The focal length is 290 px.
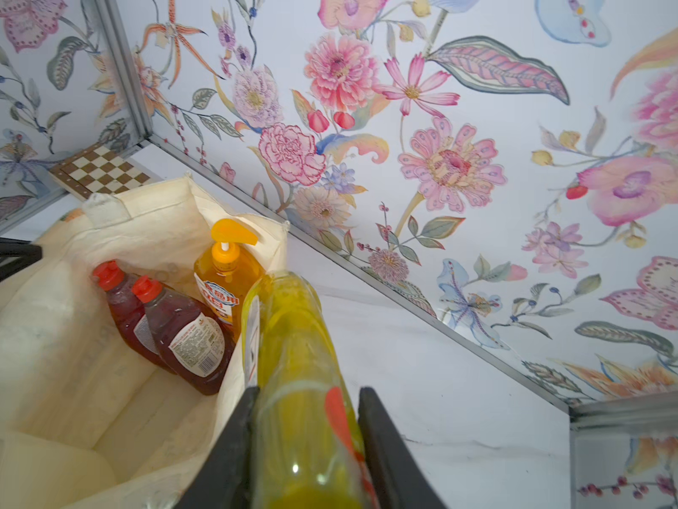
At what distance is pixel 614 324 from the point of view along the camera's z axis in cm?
51.0

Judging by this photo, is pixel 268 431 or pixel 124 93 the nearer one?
pixel 268 431

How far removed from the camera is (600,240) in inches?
17.08

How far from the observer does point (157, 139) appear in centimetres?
71.5

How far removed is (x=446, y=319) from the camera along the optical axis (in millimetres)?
670

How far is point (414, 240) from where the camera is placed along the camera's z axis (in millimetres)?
579

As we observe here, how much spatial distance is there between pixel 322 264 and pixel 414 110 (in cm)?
34.4

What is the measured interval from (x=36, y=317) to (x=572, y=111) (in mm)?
617

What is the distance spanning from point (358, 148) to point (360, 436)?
47.1cm

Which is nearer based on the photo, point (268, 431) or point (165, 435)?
point (268, 431)

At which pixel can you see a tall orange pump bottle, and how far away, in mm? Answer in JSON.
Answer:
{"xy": [225, 272], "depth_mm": 346}

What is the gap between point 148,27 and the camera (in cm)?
50.8

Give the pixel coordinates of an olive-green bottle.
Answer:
(298, 335)

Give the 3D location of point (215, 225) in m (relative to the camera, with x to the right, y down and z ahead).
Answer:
(-0.144, -0.032, 0.314)

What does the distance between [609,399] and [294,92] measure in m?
0.798

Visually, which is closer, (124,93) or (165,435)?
(165,435)

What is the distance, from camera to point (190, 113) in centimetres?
61.2

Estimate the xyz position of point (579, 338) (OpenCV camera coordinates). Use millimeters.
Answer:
(420, 137, 560)

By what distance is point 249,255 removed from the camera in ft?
1.159
